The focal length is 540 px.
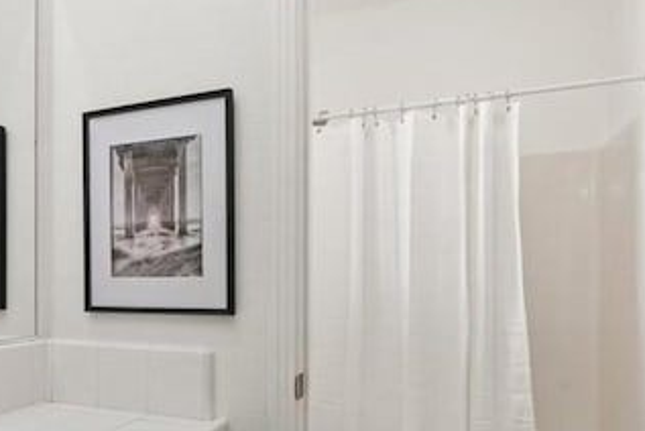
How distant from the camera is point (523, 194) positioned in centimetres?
287

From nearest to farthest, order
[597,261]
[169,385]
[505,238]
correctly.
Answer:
[169,385] → [505,238] → [597,261]

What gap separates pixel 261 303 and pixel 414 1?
2297mm

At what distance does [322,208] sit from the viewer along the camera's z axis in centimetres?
247

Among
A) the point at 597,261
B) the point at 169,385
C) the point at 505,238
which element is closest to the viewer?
the point at 169,385

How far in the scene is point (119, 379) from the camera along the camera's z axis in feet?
4.02

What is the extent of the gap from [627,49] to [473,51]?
65 cm

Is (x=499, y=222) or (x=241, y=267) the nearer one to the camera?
(x=241, y=267)

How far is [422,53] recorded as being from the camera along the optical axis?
3005 mm

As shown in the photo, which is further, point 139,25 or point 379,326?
point 379,326

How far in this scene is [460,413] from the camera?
2149 millimetres

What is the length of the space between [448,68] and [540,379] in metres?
1.59

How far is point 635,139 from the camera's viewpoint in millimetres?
2459

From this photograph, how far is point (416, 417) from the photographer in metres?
2.19

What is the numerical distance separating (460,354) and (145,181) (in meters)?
1.47

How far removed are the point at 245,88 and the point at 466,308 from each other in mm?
1384

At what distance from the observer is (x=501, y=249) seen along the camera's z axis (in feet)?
7.40

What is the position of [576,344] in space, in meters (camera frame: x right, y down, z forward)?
(1.14, 0.62, 2.67)

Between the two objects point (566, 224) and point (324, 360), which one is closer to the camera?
point (324, 360)

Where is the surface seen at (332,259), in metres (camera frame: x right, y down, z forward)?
(0.03, 0.21, 2.42)

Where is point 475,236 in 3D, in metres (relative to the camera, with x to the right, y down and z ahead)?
(0.58, 0.10, 2.29)

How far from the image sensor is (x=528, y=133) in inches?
114

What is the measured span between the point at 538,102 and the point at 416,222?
99 centimetres
